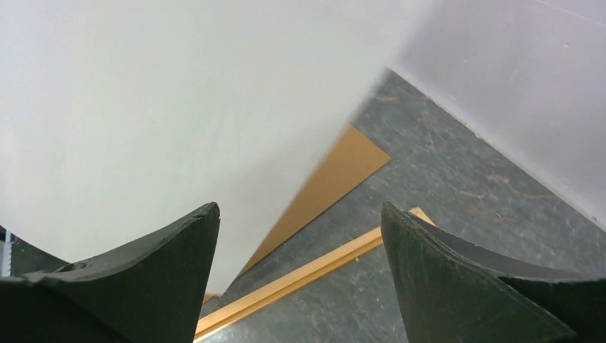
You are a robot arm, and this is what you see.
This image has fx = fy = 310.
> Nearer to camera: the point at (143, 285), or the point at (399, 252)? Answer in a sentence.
Between the point at (143, 285) and the point at (399, 252), the one closer to the camera is the point at (143, 285).
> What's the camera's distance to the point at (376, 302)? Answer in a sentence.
Measured from the camera, the point at (376, 302) is 0.425 meters away.
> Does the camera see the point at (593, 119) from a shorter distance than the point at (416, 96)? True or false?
True.
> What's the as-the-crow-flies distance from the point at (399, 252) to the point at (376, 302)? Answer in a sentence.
Measured in 3D, the distance from the point at (399, 252) to the point at (376, 302) is 0.345 meters.
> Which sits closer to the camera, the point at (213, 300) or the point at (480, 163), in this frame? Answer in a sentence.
For the point at (213, 300) versus the point at (480, 163), closer to the camera is the point at (213, 300).
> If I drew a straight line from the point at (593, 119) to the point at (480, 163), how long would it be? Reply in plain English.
Straight-line distance, the point at (593, 119) to the point at (480, 163): 0.163 meters.
